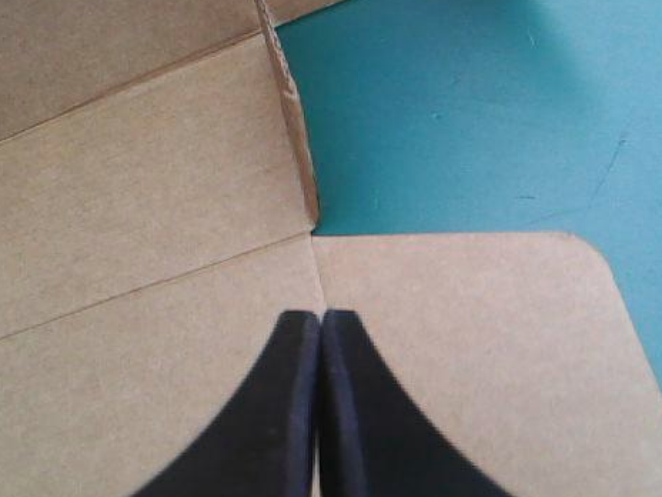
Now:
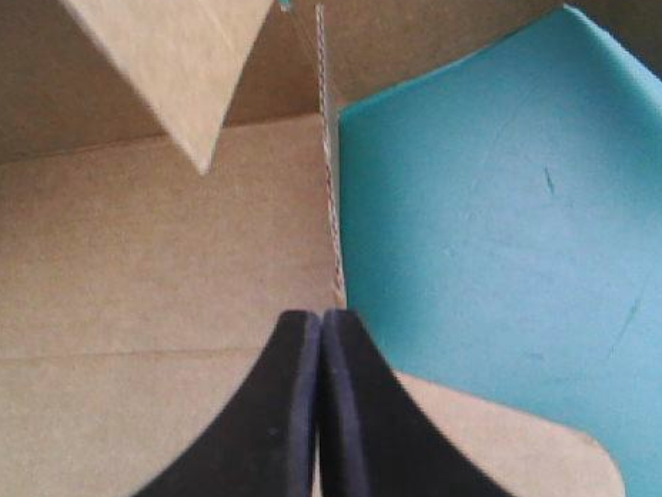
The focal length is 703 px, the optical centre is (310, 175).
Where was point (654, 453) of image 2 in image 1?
[651, 270]
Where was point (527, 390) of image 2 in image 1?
[520, 230]
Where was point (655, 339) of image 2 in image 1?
[643, 165]
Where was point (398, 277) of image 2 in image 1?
[388, 145]
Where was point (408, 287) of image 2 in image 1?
[398, 153]
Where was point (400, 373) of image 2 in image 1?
[394, 231]
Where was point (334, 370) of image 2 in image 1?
on the gripper
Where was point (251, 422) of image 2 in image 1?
on the gripper
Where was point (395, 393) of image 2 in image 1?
on the gripper
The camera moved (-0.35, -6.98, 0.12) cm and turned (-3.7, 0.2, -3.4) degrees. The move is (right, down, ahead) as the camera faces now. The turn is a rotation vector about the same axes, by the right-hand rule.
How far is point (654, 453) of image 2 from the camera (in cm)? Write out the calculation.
In image 1: (651, 270)
Lens distortion: small
Corrected for the turn = (651, 270) rotated by (3.7, -0.2, 3.4) degrees = (641, 244)
Disparity in y = 244 − 453 = -209 px
Pixels from centre = 244 − 175 = 69 px
Depth = (focal length × move down − pixels from centre × move ahead) ÷ disparity = (703 × (-6.98) − 69 × 0.12) ÷ (-209) = (-4906.94 − 8.28) ÷ (-209) = -4915.22 ÷ (-209) = 23.5 cm
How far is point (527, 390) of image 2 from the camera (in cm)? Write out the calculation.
In image 1: (520, 230)
Lens distortion: small
Corrected for the turn = (520, 230) rotated by (3.7, -0.2, 3.4) degrees = (514, 197)
Disparity in y = 197 − 390 = -193 px
Pixels from centre = 197 − 175 = 22 px
Depth = (focal length × move down − pixels from centre × move ahead) ÷ disparity = (703 × (-6.98) − 22 × 0.12) ÷ (-193) = (-4906.94 − 2.64) ÷ (-193) = -4909.58 ÷ (-193) = 25.4 cm
